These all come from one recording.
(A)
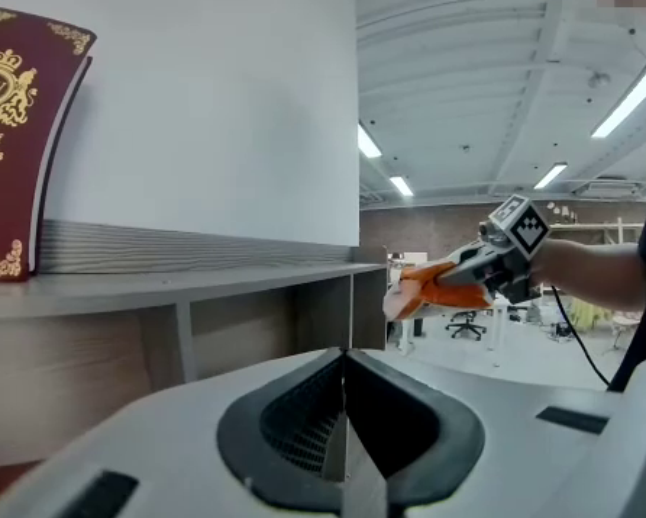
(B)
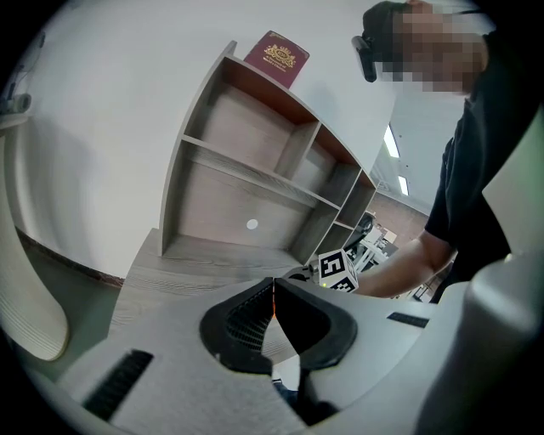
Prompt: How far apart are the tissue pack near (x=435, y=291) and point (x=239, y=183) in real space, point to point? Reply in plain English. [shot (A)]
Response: About 0.364 m, straight-line.

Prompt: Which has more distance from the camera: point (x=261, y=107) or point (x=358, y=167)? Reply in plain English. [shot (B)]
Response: Point (x=358, y=167), by depth.

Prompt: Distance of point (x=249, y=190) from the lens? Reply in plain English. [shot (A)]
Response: I'd say 0.366 m.

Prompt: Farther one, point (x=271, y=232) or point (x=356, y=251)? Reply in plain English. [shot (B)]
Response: That's point (x=356, y=251).

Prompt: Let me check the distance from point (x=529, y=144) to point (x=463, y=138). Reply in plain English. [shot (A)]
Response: It's about 1.017 m.

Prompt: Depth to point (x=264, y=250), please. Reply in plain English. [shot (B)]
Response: Roughly 0.613 m from the viewpoint.

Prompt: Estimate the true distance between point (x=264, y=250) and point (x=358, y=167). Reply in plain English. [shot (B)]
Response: Straight line: 0.583 m.

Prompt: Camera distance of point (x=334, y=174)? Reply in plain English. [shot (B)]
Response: Roughly 0.598 m from the viewpoint.

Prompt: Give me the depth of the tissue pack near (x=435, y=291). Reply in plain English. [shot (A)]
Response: Depth: 0.318 m.

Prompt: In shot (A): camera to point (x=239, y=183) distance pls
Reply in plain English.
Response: 0.347 m, roughly.

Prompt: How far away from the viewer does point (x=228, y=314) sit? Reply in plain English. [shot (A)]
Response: Roughly 0.344 m from the viewpoint.

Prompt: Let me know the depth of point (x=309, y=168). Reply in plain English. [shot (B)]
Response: 0.539 m, roughly.

